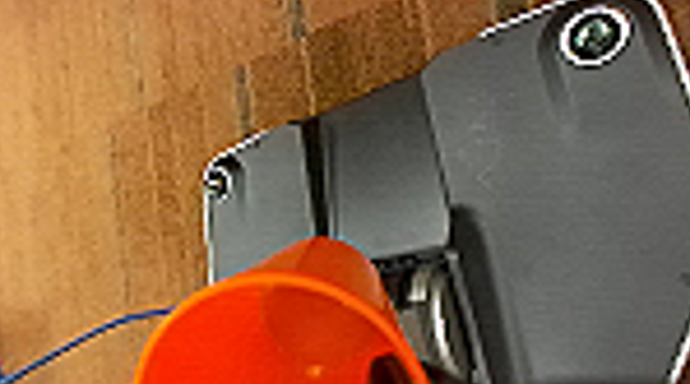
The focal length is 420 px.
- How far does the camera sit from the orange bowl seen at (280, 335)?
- 16.1 cm
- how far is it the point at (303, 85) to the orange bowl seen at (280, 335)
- 82.1 cm
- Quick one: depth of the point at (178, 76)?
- 112.9 cm
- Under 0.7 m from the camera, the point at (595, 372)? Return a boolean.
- True
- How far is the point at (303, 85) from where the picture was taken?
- 92.5 cm
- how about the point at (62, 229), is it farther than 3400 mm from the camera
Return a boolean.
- False
